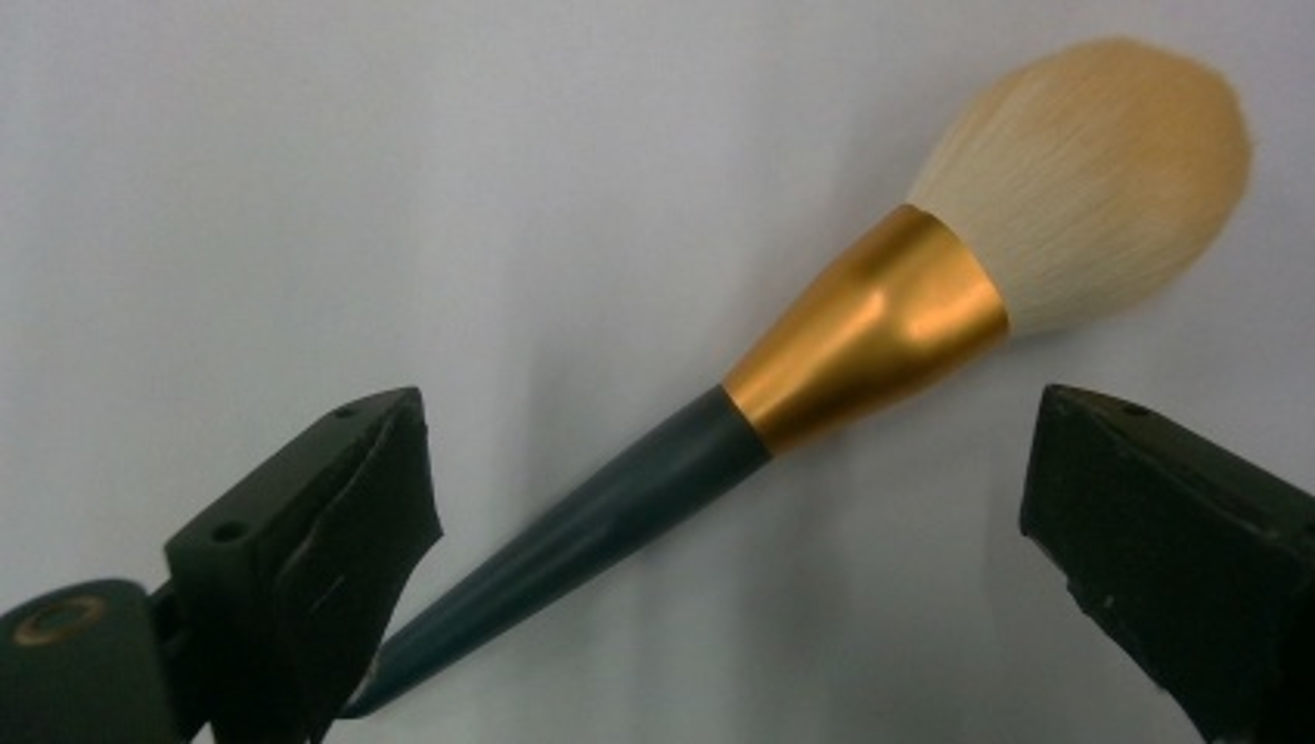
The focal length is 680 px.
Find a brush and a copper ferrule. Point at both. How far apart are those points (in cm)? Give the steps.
Brush: at (1080, 184), depth ≈ 10.2 cm
Copper ferrule: at (897, 317), depth ≈ 11.3 cm
Offset across the image ≈ 3.1 cm
Depth offset = 11.3 - 10.2 = 1.1 cm
Total distance = √(offset across the image² + depth offset²) = √(3.1² + 1.1²) = 3.3 cm
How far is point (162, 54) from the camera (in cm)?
14.3
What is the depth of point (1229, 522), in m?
0.063
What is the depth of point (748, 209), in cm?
13.6
